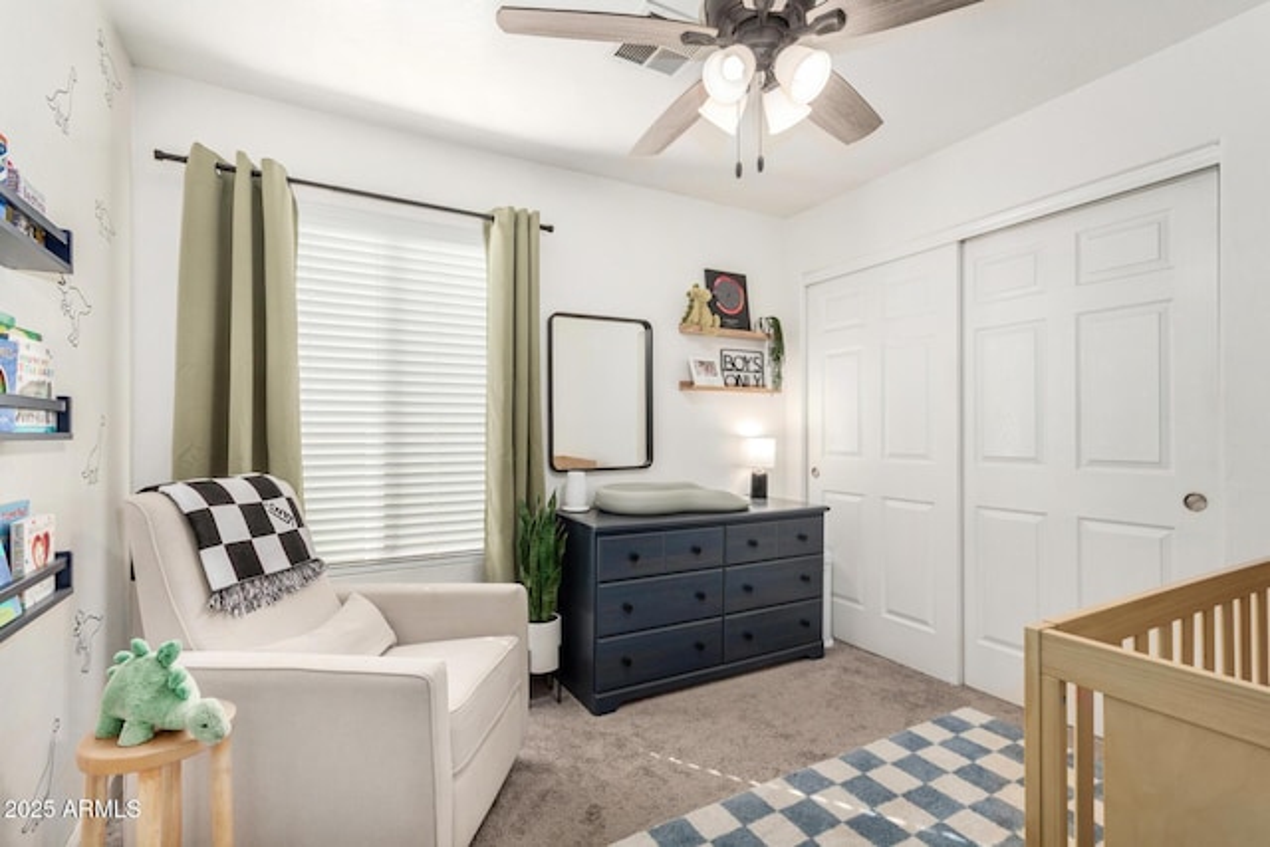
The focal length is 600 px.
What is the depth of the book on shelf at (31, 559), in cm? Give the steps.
Edges: (31, 514), (31, 606)
Physical size ≈ 19.3 cm
Size in pixels = 606 - 514 = 92 px
Distance from the camera = focal length · physical size / size in pixels = 600 · 19.3 / 92 = 125.9 cm
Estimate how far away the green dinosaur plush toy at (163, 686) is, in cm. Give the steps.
Edges: (98, 715), (231, 716)
Physical size ≈ 25.5 cm
Size in pixels = √((231 - 98)² + (716 - 715)²) = 133 px
Distance from the camera = focal length · physical size / size in pixels = 600 · 25.5 / 133 = 115.0 cm
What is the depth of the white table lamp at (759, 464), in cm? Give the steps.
Edges: (761, 436), (761, 501)
Physical size ≈ 36.6 cm
Size in pixels = 501 - 436 = 65 px
Distance from the camera = focal length · physical size / size in pixels = 600 · 36.6 / 65 = 337.8 cm
